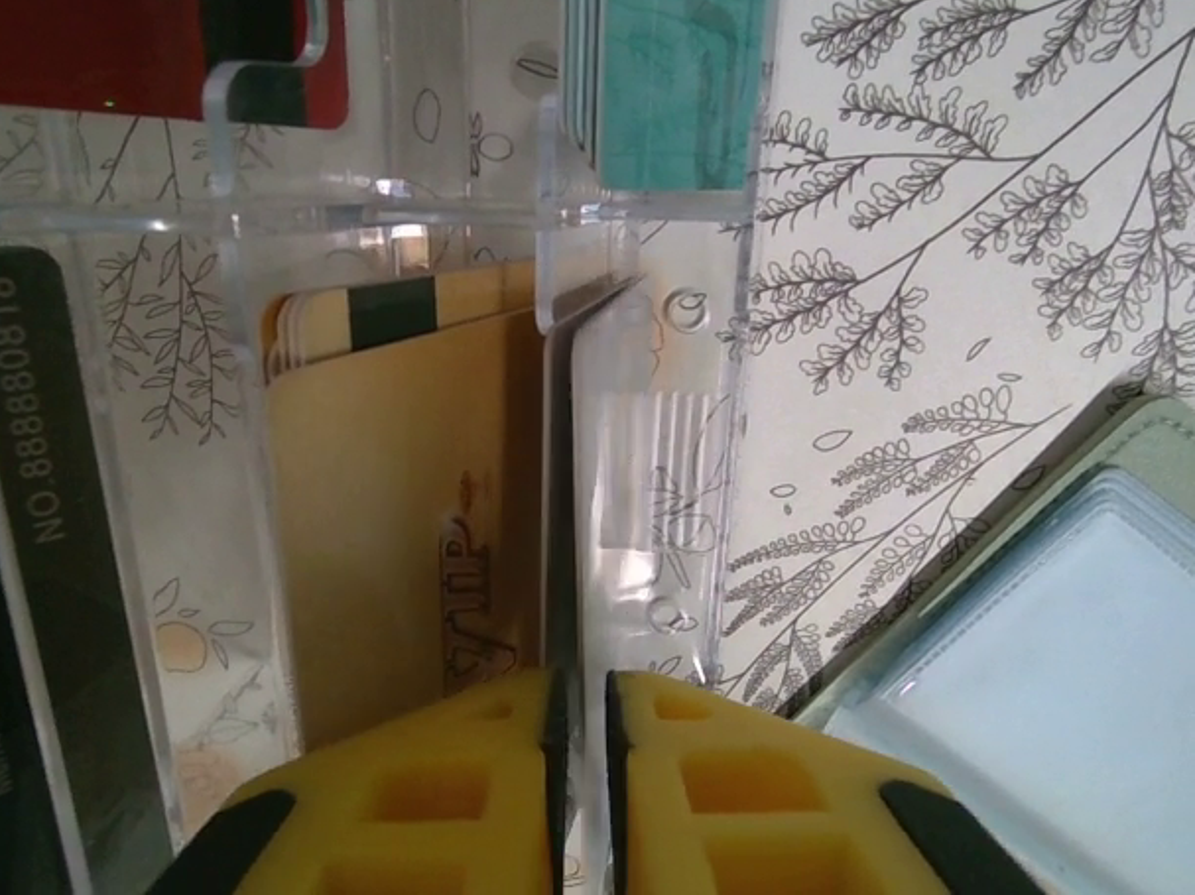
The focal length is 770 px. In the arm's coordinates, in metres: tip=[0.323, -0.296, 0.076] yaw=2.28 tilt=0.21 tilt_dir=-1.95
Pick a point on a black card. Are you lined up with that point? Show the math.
Black card: pixel (46, 777)
Where the gripper would land: (613, 519)
Gap right in the image ≈ -0.055 m
Gap up in the image ≈ 0.001 m
Image right, in the arm's axes = (cos(yaw), sin(yaw)) = (cos(2.28), sin(2.28)) = (-0.651, 0.759)
Image up, in the arm's axes = (-sin(yaw), cos(yaw)) = (-0.759, -0.651)
Move = gap right · image right + gap up · image up = -0.055 · (-0.651, 0.759) + 0.001 · (-0.759, -0.651) = (0.035, -0.042) m
New position = tip + move = (0.323, -0.296) + (0.035, -0.042) = (0.358, -0.338) m
Distance to move = √(0.035² + (-0.042)²) = 0.055 m
Lined up (within 0.02 m)? 0.055 ≥ 0.02, so no
